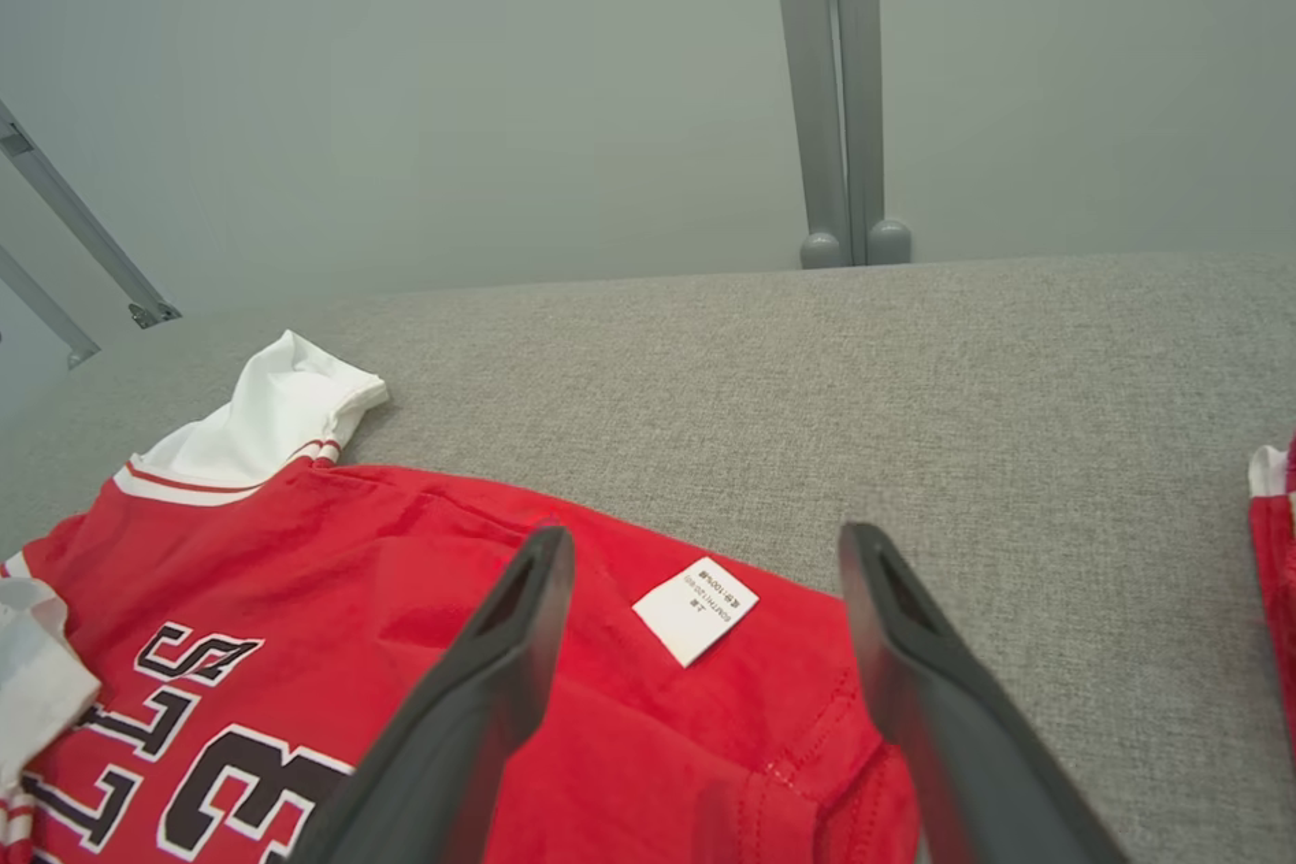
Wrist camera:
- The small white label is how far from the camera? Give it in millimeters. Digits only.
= 198
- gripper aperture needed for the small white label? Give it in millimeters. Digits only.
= 29
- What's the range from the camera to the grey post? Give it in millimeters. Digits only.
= 517
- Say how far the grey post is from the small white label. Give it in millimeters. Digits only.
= 471
